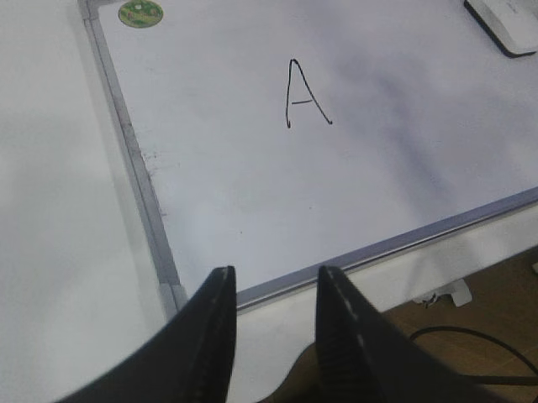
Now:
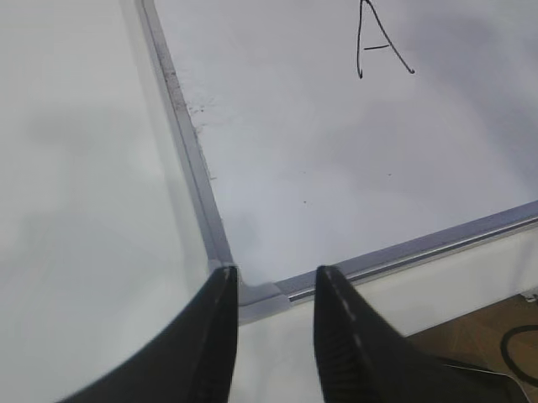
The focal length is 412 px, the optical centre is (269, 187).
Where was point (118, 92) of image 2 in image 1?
[80, 141]
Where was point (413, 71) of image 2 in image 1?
[331, 122]
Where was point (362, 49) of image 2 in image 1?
[290, 103]
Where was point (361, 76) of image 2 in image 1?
[289, 126]
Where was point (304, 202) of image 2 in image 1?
[242, 233]
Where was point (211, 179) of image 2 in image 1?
[162, 215]
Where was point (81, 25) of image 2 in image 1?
[46, 80]
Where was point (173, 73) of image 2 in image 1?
[129, 124]
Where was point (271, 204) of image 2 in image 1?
[213, 235]
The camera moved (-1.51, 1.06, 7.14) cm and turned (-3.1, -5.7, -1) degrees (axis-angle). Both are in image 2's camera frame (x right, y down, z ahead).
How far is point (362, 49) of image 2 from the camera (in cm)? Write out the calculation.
In image 1: (290, 103)
Lens distortion: small
Corrected for the turn = (290, 103) rotated by (3.1, 5.7, 1) degrees = (334, 79)
Parallax in y = 79 - 49 = 30 px
Pixels from centre = 79 - 187 = -108 px
Depth = (focal length × move down - pixels from centre × move ahead) / parallax = (412 × 1.06 - (-108) × 7.14) / 30 = (436.72 - (-771.12)) / 30 = 1207.84 / 30 = 40.3 cm
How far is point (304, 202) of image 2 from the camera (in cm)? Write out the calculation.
In image 1: (242, 233)
Lens distortion: small
Corrected for the turn = (242, 233) rotated by (3.1, 5.7, 1) degrees = (282, 210)
Parallax in x = 282 - 304 = -22 px
Pixels from centre = 282 - 269 = 13 px
Depth = (focal length × move right - pixels from centre × move ahead) / parallax = (412 × (-1.51) - 13 × 7.14) / (-22) = (-622.12 - 92.82) / (-22) = -714.94 / (-22) = 32.5 cm
